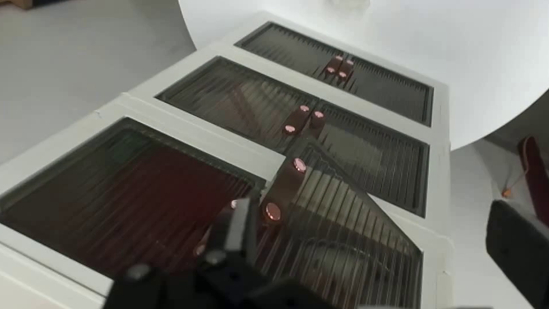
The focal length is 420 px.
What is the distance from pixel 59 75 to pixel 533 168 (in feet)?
5.373

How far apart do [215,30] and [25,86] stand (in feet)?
1.553

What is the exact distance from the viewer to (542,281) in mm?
124

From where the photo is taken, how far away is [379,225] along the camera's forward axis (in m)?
0.493

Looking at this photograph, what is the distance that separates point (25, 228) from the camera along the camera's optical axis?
37.2 cm

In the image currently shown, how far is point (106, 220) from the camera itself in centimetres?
40.3

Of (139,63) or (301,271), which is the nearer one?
(301,271)

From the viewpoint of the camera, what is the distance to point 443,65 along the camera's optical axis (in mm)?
950

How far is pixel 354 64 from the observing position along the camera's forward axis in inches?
36.13

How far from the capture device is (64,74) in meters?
1.127

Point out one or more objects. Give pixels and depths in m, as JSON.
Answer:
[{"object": "door", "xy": [348, 234], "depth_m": 0.471}]

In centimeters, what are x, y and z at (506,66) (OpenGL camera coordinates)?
(50.2, 19.1, -90.7)

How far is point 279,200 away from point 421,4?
2.121 feet

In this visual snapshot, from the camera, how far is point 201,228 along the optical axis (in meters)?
0.423

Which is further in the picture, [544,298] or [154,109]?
[154,109]

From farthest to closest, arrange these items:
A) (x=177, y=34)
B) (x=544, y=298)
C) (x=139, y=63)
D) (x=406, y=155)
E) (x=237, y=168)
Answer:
1. (x=177, y=34)
2. (x=139, y=63)
3. (x=406, y=155)
4. (x=237, y=168)
5. (x=544, y=298)

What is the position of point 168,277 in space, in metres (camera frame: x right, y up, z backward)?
(-0.028, -0.032, -0.111)

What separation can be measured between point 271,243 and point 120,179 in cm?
17.3
